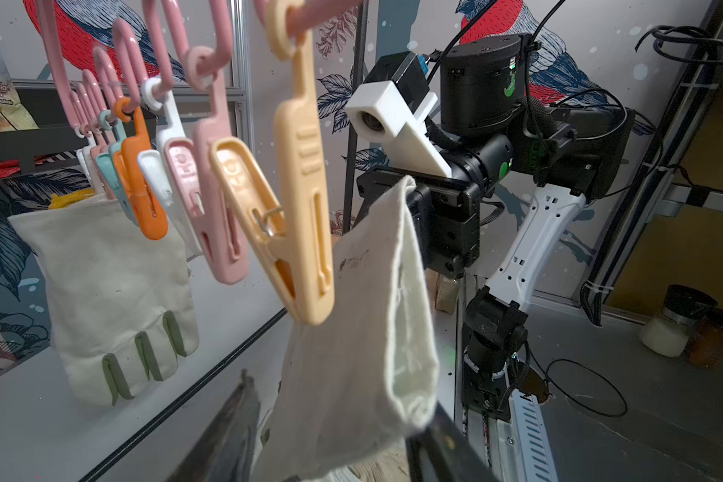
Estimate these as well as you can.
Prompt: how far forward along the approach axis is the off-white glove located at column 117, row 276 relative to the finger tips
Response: 178 mm

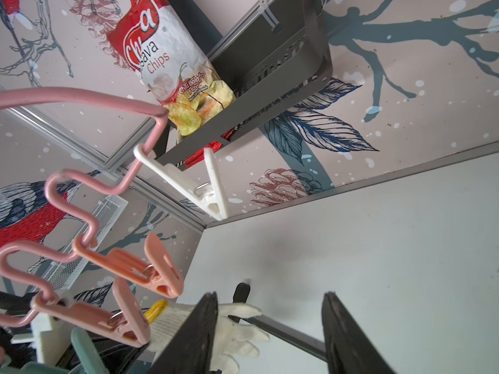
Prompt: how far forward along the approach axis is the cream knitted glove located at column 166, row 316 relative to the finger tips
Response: 108 mm

